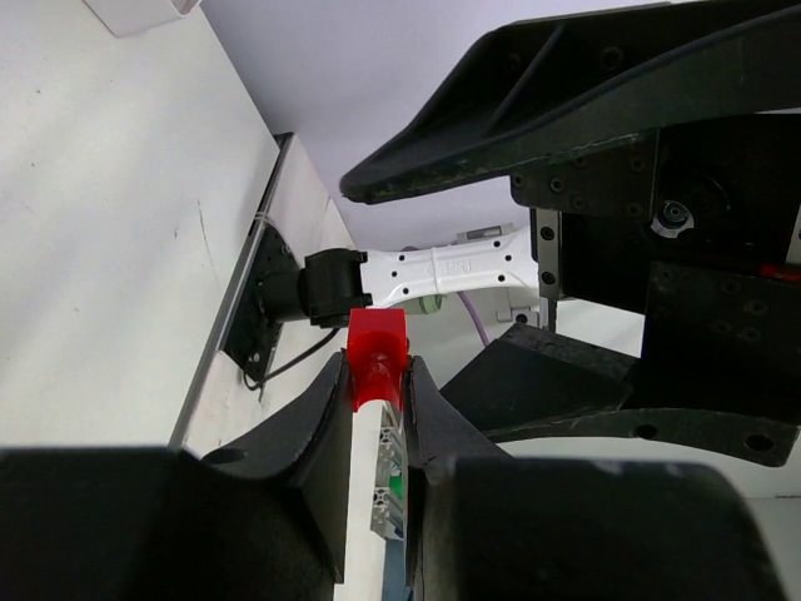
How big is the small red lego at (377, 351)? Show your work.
Physical size ≈ 2.5 cm
Endpoints: (377, 309), (377, 400)
Apparent size = 400 - 309 = 91 px
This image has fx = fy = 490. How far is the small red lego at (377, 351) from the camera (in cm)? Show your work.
Distance from the camera = focal length * physical size / apparent size = 490 * 2.5 / 91 = 13.5 cm
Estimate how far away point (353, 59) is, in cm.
64.8
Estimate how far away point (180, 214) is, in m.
0.488
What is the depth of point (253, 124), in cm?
64.7
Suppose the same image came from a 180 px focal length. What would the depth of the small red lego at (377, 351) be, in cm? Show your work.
Distance from the camera = focal length * physical size / apparent size = 180 * 2.5 / 91 = 4.9 cm
